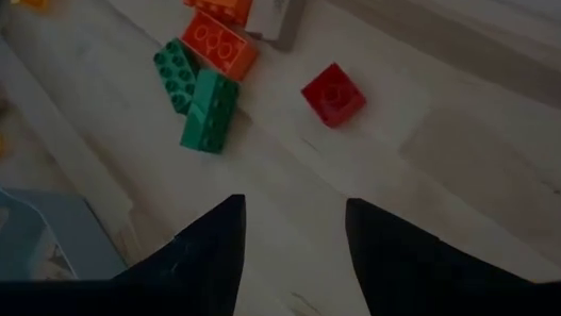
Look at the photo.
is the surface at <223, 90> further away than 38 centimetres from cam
no
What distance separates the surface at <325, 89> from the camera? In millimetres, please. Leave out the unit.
239
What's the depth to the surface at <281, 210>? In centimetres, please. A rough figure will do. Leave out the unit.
27
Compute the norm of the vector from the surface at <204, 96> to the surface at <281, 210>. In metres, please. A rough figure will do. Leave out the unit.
0.11
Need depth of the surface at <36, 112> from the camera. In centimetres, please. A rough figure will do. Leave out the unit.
42
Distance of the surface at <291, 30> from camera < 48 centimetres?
yes
